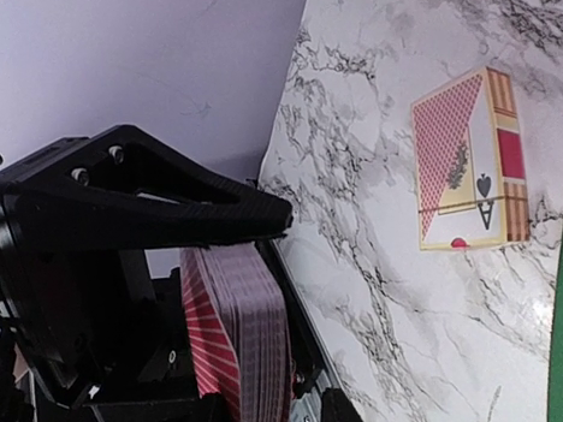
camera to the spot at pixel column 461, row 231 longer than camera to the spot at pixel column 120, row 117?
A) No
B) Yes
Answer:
A
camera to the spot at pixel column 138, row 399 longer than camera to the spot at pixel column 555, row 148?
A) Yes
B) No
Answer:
B
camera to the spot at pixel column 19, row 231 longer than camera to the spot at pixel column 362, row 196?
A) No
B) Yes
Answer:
A
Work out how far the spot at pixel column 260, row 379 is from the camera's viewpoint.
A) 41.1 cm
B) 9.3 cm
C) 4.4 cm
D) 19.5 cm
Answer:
B
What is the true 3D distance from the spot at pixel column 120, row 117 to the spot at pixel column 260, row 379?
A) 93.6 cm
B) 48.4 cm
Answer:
B
